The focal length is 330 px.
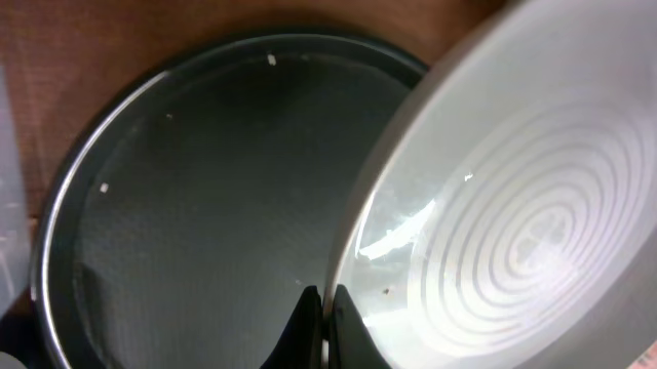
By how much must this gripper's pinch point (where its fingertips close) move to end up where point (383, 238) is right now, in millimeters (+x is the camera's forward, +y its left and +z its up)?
(10, -18, 17)

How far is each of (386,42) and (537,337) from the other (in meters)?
0.204

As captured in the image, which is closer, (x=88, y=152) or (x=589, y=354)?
(x=589, y=354)

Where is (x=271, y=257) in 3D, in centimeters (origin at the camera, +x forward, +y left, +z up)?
(26.5, 4.6, -5.8)

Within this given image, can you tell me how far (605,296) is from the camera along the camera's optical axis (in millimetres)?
169

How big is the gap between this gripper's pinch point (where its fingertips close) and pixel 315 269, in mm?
188

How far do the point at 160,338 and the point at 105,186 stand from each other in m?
0.122

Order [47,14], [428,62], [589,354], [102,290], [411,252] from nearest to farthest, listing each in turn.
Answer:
[411,252] < [589,354] < [47,14] < [102,290] < [428,62]

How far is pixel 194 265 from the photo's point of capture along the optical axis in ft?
0.809

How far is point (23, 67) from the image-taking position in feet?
0.626

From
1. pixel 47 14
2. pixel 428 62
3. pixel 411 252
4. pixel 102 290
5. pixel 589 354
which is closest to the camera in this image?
pixel 411 252

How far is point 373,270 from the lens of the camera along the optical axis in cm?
10.8

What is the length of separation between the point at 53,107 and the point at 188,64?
3.35 inches

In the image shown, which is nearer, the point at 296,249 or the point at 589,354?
the point at 589,354

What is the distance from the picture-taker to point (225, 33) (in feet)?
0.726

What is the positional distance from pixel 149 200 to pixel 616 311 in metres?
0.278

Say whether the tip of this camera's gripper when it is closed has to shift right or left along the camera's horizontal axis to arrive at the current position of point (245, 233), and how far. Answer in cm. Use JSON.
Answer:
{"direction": "left", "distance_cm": 6.2}

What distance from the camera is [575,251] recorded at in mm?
152

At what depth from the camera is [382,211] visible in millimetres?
101

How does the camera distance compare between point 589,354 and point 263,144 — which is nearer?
point 589,354

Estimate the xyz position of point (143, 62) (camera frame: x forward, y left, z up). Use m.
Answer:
(0.210, 0.118, 0.078)

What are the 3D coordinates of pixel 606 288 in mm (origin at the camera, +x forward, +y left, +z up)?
(168, -141, -53)

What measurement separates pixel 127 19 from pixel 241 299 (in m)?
0.210

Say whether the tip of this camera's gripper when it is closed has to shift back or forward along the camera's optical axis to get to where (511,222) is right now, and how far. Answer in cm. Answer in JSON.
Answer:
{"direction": "forward", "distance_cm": 3.7}

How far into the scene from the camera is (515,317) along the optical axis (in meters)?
0.153

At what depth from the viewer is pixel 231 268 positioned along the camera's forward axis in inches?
10.08

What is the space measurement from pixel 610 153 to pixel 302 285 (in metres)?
0.222
